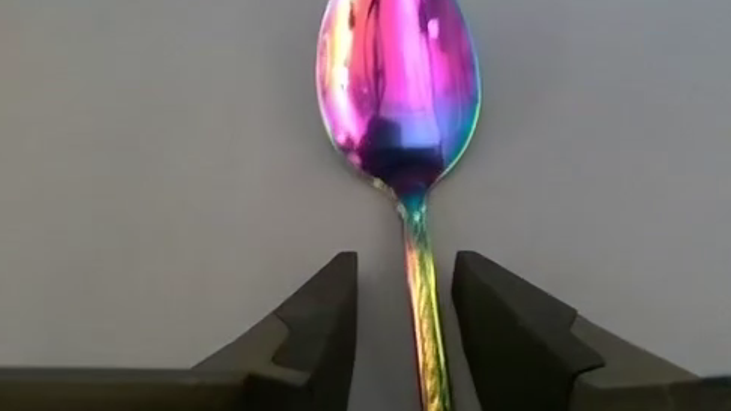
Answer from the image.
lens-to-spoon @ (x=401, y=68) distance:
0.107 m
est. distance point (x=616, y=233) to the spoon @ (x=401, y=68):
0.058 m
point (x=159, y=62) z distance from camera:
0.129 m
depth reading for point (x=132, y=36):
0.134 m
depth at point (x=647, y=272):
0.099 m
